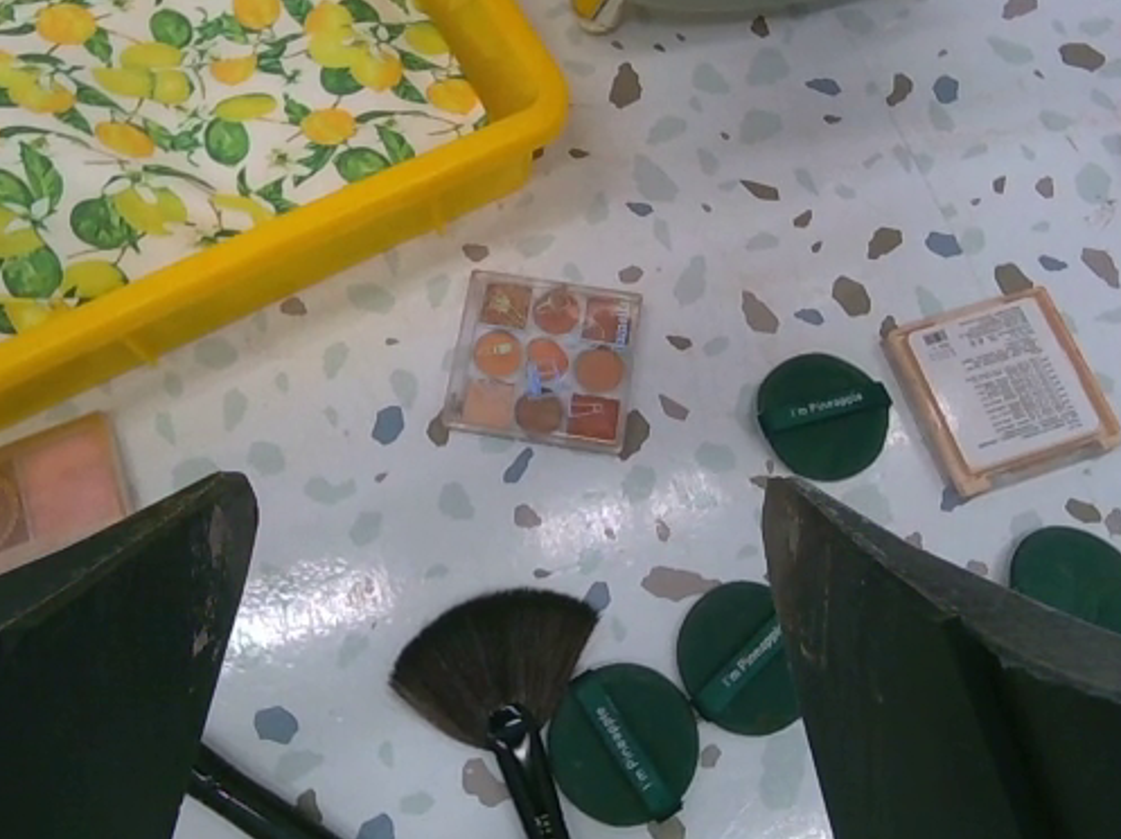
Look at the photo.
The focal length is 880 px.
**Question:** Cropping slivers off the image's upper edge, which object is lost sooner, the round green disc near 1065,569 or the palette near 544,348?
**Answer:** the palette

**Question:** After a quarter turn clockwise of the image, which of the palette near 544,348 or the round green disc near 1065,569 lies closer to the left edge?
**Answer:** the round green disc

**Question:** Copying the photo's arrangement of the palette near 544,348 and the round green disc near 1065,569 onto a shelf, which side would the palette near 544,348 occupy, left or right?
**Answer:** left

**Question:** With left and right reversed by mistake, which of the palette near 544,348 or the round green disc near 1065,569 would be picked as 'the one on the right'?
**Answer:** the palette

